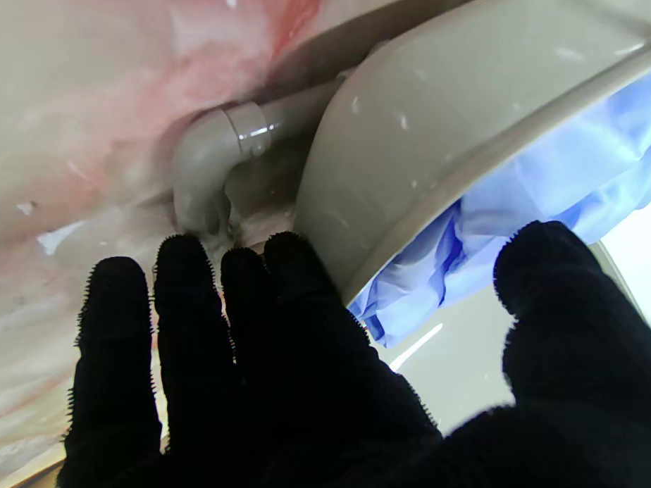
### how far away is pixel column 409, row 65 from the camera in this shot
In inches, please. Return JSON.
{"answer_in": 3.6}

### how far away is pixel column 87, row 244 from the camera in this shot
In inches, please. Return JSON.
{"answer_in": 5.3}

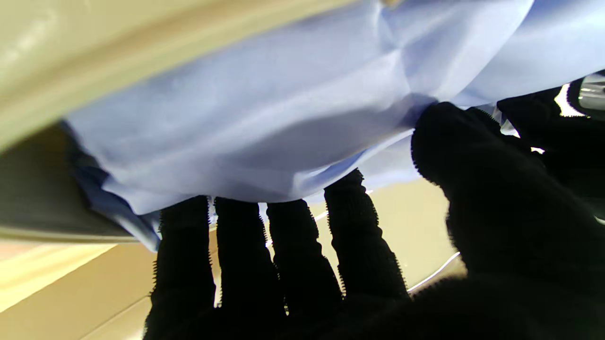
### how far away is pixel column 434, row 200 from the camera in this shot
In inches, please. Return JSON.
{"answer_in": 13.6}

### how far away is pixel column 426, row 148 from the camera in this shot
In inches, please. Return JSON.
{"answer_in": 3.1}

